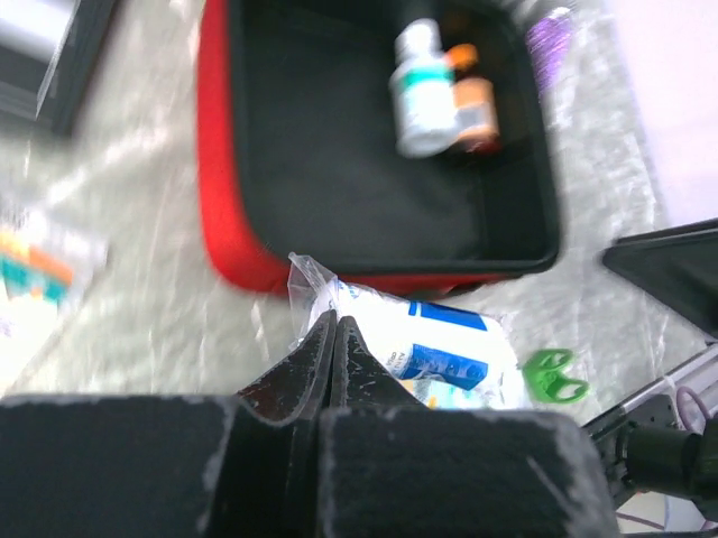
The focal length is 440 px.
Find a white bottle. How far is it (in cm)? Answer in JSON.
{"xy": [422, 79], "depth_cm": 34.5}
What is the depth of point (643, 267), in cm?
26.9
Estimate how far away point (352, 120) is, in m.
0.352
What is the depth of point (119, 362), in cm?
24.9
